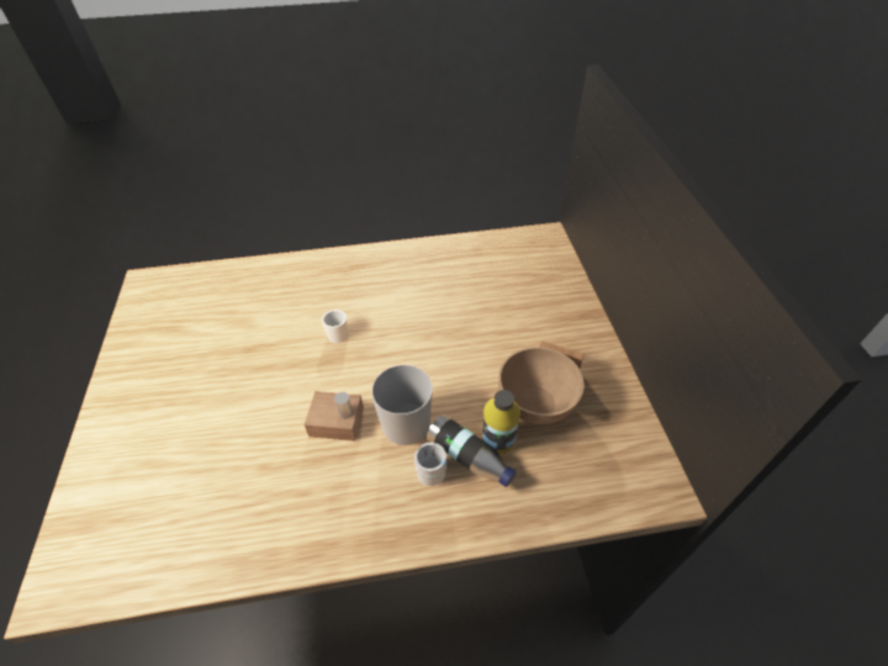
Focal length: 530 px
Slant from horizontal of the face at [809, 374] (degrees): 90°
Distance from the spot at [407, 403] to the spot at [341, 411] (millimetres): 127 mm
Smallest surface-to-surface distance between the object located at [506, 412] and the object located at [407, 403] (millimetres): 84 mm
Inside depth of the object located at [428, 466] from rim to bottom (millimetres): 51 mm
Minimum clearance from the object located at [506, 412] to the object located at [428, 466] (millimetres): 75 mm
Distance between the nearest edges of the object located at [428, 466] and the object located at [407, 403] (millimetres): 32 mm
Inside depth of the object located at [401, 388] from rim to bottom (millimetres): 100 mm
